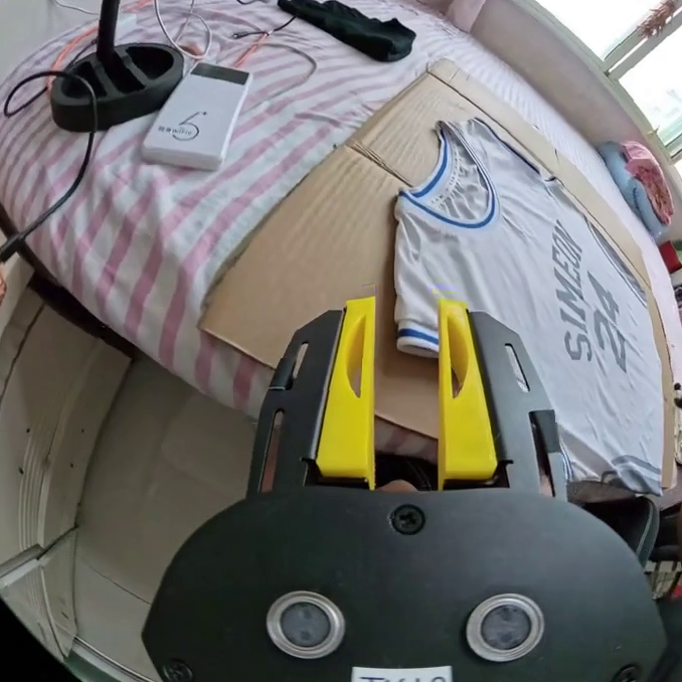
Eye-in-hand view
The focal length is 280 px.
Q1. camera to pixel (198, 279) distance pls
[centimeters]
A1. about 26.5 cm

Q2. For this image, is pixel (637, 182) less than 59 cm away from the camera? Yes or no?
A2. no

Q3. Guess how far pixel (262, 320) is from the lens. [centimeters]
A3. about 26.3 cm

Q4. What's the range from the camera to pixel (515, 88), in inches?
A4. about 39.8 in

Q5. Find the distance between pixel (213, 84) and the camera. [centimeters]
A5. about 29.9 cm

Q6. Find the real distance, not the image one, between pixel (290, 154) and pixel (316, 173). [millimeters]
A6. about 70 mm

